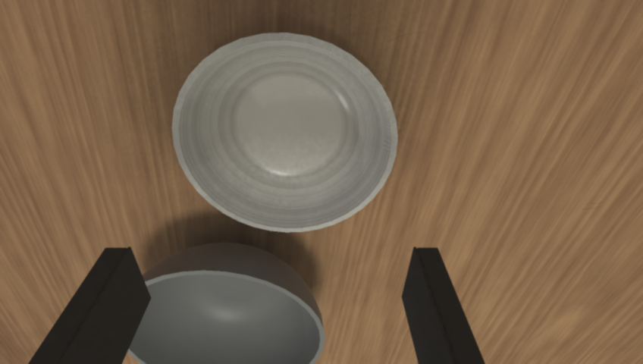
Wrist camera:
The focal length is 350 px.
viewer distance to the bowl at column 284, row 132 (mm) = 188
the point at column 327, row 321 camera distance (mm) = 294
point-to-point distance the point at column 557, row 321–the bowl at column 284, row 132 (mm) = 286
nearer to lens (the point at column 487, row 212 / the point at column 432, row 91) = point at column 432, row 91
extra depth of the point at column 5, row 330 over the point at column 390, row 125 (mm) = 135
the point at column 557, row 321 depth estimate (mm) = 297
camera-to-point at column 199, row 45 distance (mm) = 166
